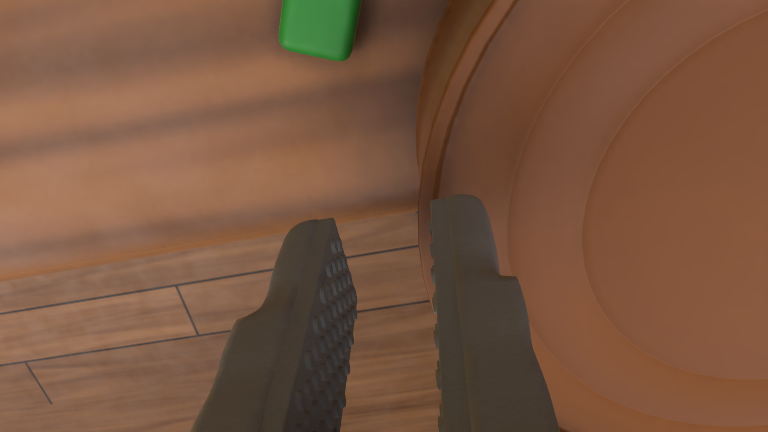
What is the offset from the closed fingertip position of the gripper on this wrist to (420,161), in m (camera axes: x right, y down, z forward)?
(0.007, -0.015, 0.017)

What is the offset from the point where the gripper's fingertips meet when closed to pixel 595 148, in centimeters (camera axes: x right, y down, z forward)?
(4.5, -1.6, -0.7)

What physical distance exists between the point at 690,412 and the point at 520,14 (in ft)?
0.411

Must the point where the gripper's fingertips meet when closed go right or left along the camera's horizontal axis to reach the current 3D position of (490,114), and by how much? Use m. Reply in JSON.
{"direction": "right", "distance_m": 0.021}

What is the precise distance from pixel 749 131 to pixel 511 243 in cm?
5.8

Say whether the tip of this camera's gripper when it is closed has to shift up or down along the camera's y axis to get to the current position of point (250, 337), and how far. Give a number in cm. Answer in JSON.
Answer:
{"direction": "down", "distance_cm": 1.8}

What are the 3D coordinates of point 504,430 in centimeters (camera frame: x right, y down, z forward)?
(1.4, 2.4, 6.9)

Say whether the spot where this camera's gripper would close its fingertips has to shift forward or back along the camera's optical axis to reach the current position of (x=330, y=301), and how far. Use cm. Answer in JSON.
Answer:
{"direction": "back", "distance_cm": 3.2}

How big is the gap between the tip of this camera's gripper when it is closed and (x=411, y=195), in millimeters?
65

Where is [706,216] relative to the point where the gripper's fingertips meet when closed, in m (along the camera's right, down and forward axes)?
(0.074, 0.000, 0.001)

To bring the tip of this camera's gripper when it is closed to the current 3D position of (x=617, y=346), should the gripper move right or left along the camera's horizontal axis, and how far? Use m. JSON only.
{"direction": "right", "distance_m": 0.061}

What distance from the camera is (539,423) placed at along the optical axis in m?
0.070

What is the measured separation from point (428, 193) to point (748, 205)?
76 mm

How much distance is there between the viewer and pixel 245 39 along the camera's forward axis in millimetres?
186

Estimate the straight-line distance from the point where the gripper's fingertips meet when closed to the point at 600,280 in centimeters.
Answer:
5.6

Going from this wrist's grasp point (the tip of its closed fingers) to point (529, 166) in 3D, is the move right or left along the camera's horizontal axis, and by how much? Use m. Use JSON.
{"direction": "right", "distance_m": 0.031}

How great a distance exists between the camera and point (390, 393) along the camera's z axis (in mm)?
1360

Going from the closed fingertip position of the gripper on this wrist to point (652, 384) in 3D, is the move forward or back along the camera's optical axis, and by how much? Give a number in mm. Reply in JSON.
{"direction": "forward", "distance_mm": 26}

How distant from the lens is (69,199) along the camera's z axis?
215 mm

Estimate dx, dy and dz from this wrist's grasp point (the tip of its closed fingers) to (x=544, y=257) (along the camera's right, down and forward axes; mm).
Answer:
(38, 10, 8)
